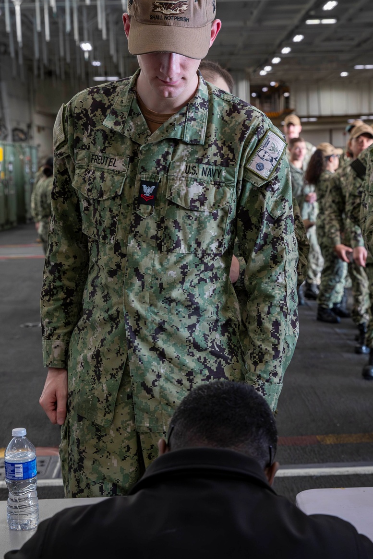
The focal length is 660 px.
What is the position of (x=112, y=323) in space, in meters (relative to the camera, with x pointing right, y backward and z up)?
(-0.17, -1.52, -0.10)

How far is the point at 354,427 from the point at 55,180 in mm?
2790

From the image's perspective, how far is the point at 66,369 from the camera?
166 centimetres

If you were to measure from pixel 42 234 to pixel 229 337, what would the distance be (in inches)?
246

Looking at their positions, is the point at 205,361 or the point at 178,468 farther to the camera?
the point at 205,361

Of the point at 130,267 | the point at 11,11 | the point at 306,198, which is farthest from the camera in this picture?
the point at 11,11

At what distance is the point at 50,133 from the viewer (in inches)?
1040

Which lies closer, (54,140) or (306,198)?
(54,140)

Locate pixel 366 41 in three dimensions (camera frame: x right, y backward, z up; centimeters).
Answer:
(533, -1958, 705)

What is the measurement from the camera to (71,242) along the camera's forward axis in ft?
5.43

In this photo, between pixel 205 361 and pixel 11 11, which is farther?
pixel 11 11

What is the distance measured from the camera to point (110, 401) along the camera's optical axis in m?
1.53

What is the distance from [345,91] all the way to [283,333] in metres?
28.3

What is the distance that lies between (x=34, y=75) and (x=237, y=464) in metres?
23.1

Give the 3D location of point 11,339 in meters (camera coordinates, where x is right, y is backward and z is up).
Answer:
(-1.60, -5.96, -0.55)

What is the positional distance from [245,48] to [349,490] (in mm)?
20508

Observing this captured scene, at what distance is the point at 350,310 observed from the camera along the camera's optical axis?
7.16 m

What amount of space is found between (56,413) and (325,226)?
4.91m

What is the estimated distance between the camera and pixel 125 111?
5.04 feet

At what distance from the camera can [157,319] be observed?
1.50 metres

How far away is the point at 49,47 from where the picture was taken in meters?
20.1

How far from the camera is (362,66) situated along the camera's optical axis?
79.2 ft

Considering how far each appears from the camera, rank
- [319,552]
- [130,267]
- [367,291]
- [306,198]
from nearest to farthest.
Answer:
1. [319,552]
2. [130,267]
3. [367,291]
4. [306,198]
